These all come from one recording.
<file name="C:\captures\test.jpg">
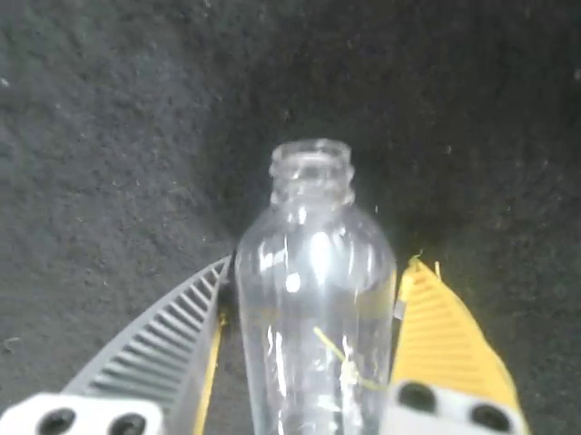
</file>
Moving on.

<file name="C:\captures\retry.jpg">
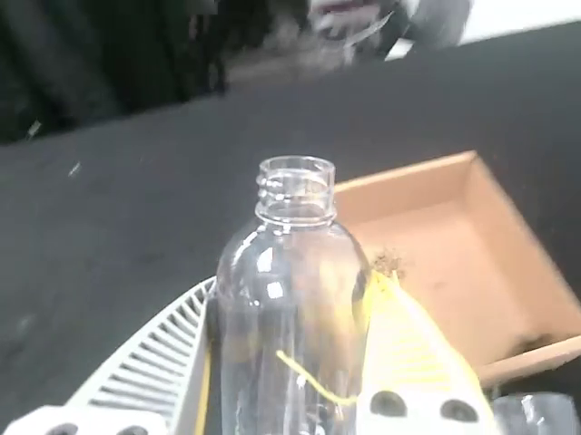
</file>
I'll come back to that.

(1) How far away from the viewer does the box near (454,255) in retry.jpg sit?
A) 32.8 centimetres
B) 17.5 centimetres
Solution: A
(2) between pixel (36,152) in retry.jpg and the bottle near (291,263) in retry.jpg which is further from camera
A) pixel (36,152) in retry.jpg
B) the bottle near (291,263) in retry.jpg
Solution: A
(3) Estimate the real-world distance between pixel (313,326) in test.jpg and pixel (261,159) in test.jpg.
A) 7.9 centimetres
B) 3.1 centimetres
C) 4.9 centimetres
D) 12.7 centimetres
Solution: C
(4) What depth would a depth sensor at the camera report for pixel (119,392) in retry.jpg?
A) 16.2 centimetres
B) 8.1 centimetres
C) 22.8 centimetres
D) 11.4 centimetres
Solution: B
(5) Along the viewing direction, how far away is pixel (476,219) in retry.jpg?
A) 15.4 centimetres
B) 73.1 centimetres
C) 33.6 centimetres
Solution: C
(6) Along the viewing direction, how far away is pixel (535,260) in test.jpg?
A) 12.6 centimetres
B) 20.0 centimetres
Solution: A
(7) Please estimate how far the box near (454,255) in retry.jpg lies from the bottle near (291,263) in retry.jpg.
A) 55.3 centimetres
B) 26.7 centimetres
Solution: B
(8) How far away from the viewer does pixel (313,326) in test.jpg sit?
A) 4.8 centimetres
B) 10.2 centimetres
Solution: B
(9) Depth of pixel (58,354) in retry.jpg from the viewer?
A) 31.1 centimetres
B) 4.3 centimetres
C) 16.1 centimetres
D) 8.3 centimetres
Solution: A
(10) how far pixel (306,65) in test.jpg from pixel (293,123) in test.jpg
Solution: 1.6 centimetres
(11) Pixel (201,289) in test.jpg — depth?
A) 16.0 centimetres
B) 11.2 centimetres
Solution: B
